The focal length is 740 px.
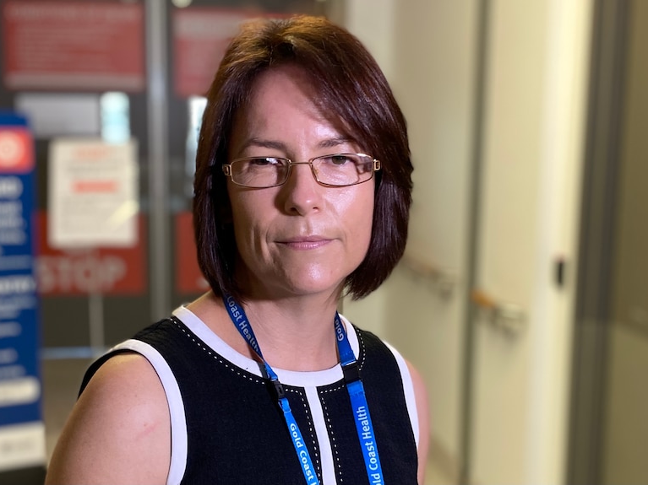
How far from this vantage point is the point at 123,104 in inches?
164

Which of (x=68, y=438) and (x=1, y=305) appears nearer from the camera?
(x=68, y=438)

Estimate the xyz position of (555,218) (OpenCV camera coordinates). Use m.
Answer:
(0.86, -0.09, 2.78)

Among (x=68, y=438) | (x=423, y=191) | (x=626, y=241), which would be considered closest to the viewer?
(x=68, y=438)

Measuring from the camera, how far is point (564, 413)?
2826mm

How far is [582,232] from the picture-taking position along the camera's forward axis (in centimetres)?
271

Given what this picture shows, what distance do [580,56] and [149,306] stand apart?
9.05 ft

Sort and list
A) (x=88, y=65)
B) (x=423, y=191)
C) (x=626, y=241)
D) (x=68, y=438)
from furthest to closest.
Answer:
(x=88, y=65) → (x=423, y=191) → (x=626, y=241) → (x=68, y=438)

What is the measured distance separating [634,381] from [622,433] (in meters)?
0.22

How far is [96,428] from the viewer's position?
0.88m

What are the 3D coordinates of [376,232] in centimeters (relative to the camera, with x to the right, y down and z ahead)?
(8, -2, 119)

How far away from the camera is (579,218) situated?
8.91 ft

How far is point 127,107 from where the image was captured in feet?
13.7

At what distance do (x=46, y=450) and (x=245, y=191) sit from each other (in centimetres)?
253

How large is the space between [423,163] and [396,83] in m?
0.50

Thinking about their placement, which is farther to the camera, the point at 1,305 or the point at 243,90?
the point at 1,305

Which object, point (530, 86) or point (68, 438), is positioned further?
point (530, 86)

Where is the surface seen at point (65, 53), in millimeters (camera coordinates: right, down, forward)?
(-1419, -1039, 4051)

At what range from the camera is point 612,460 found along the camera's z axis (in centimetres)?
276

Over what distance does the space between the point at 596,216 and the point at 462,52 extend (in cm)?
94

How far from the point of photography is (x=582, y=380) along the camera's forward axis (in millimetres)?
2766

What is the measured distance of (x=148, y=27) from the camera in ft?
13.5

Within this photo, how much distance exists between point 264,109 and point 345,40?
6.1 inches
